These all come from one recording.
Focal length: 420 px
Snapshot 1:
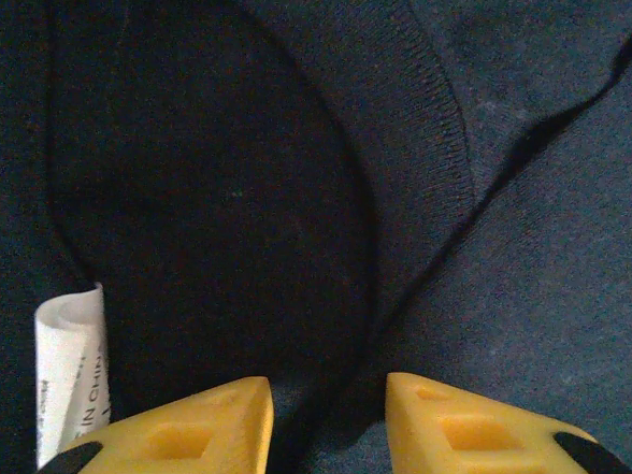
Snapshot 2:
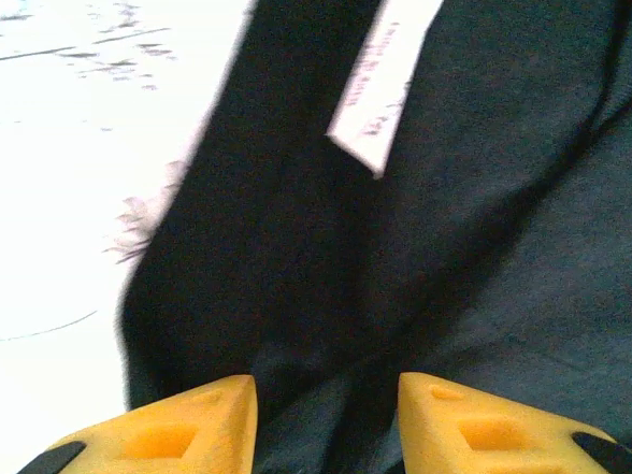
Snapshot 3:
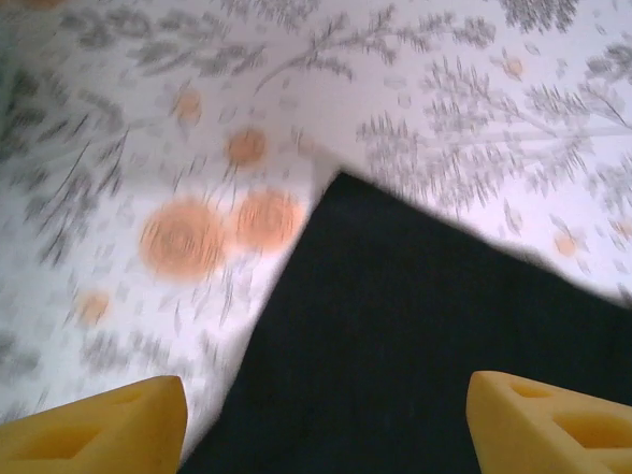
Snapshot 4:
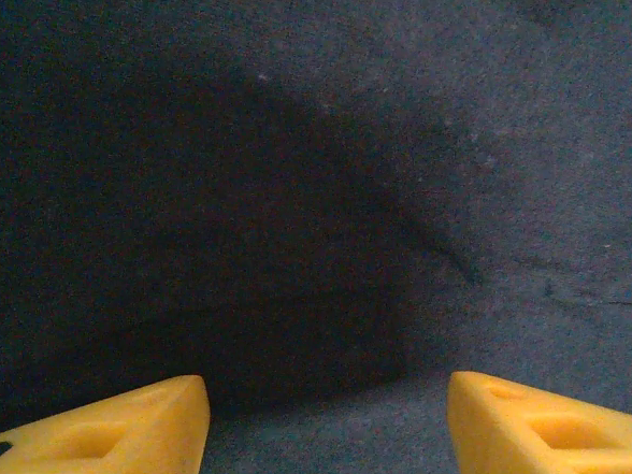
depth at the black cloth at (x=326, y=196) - 98 mm
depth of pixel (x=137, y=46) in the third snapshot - 217 mm
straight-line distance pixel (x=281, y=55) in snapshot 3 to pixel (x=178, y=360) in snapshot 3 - 160 mm
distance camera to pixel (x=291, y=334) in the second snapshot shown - 98 mm
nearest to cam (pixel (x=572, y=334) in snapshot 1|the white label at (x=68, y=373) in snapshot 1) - The white label at (x=68, y=373) in snapshot 1
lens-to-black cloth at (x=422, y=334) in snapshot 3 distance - 195 mm
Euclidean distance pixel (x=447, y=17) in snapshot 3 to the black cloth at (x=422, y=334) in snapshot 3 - 167 mm
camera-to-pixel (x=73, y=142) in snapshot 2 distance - 80 mm
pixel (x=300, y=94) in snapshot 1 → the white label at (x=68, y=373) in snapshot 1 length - 67 mm
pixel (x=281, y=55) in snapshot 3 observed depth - 218 mm
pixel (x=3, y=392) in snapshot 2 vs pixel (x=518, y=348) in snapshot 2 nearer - Pixel (x=3, y=392) in snapshot 2
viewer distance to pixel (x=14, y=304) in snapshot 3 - 195 mm
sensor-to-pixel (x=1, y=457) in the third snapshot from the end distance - 91 mm
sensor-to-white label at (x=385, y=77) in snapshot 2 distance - 92 mm
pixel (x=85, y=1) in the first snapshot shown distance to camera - 68 mm
